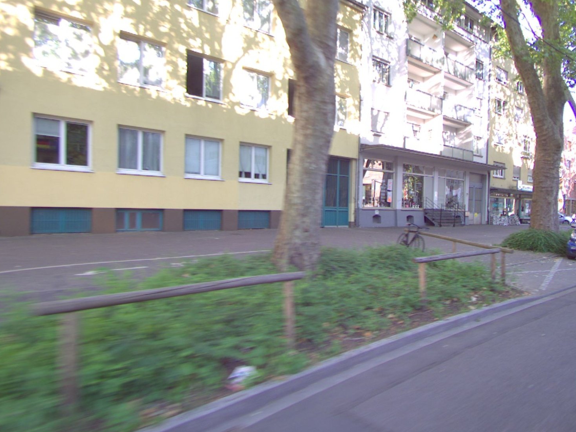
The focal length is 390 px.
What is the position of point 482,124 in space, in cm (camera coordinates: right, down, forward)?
(1606, -727, 3137)

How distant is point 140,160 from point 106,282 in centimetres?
984

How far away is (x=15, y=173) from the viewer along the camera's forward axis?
1325cm

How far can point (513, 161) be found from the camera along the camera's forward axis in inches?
1383

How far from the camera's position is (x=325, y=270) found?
7.01 meters

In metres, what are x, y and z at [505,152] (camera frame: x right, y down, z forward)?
(19.51, -5.49, 34.01)

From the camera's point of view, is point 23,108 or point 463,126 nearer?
point 23,108

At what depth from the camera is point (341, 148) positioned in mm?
21804

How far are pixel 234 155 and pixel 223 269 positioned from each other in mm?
12123

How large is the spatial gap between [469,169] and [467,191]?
5.65ft

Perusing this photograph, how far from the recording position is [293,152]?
7.04m

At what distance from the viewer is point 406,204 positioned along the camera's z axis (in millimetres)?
25905

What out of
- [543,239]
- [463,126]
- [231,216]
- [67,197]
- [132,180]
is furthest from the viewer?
[463,126]

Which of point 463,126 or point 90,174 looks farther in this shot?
point 463,126

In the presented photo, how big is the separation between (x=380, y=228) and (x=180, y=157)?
467 inches

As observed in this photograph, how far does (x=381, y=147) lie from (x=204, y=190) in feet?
35.0

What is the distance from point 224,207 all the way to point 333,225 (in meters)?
7.16

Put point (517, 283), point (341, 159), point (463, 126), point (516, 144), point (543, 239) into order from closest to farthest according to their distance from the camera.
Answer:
point (517, 283)
point (543, 239)
point (341, 159)
point (463, 126)
point (516, 144)

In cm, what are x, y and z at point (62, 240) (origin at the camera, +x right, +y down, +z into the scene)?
(-699, 72, 1256)

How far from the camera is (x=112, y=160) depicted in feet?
49.0

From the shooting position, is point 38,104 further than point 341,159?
No

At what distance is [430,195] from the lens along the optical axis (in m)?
27.2

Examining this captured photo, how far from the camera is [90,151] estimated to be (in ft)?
48.4
